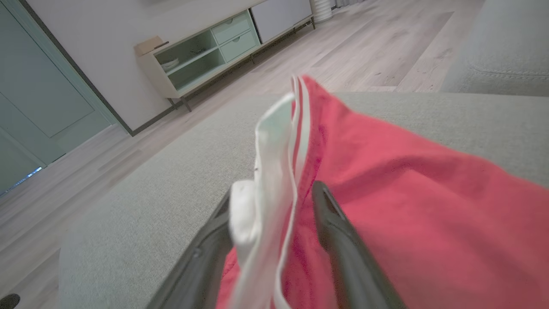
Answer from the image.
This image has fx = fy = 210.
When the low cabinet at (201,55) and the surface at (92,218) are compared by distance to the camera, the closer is the surface at (92,218).
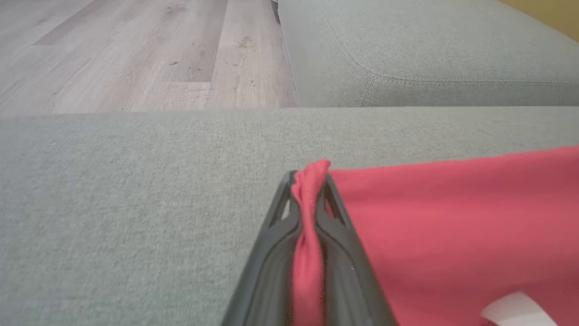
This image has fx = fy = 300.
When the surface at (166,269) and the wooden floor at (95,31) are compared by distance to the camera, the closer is the surface at (166,269).
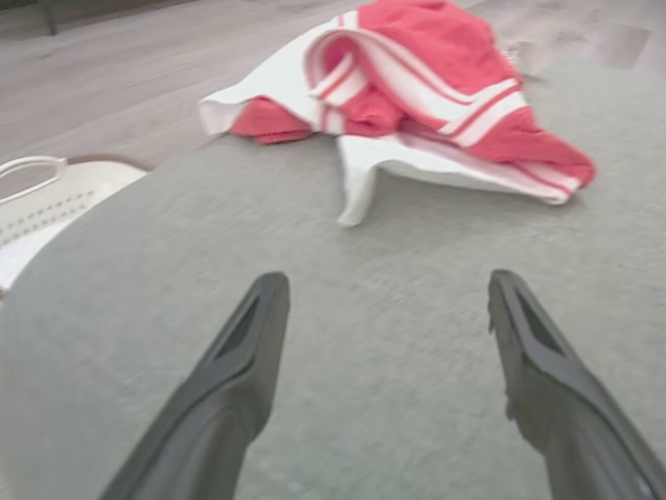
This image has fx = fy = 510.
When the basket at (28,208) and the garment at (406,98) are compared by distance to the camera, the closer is the garment.
